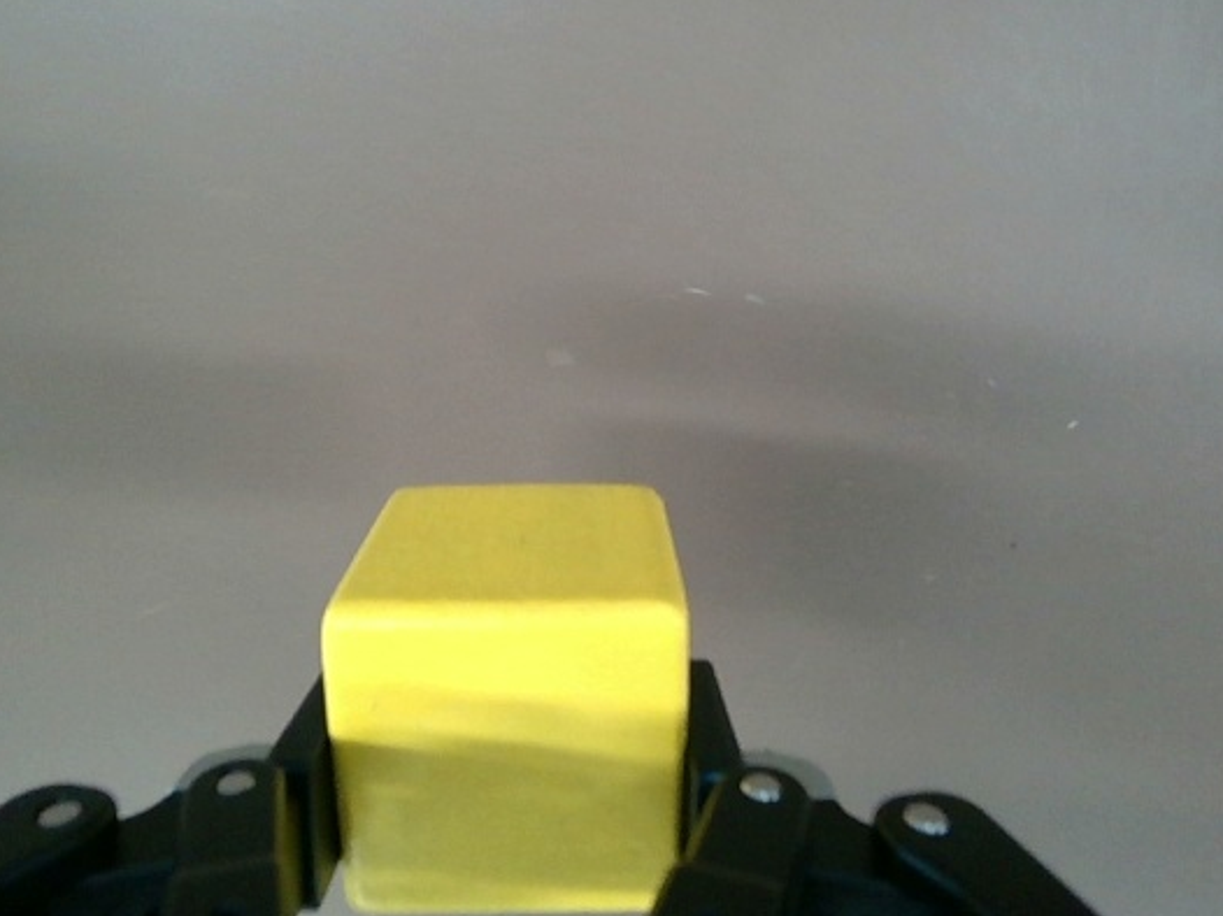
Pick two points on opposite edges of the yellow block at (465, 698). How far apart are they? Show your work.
Physical size: about 4.9 cm
Opposite edges: (326, 698), (687, 698)
Apparent size = 687 - 326 = 361 px
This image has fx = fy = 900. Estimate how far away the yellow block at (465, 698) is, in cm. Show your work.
Depth = focal length * physical size / apparent size = 900 * 4.9 / 361 = 12.2 cm
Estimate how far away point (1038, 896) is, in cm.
9.3
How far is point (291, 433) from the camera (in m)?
0.337
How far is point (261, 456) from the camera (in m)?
0.339
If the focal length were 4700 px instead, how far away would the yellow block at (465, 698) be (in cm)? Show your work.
Depth = focal length * physical size / apparent size = 4700 * 4.9 / 361 = 63.8 cm
